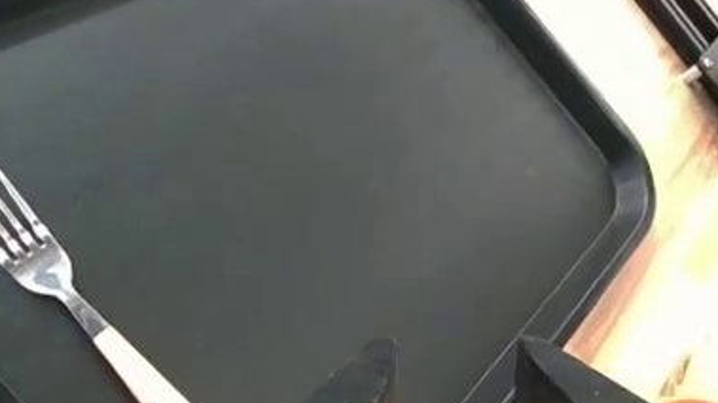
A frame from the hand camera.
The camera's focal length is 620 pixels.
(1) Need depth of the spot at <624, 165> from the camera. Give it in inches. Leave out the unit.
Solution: 19.0
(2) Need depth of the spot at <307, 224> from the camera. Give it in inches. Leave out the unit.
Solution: 14.3
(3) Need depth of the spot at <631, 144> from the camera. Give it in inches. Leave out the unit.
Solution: 18.9
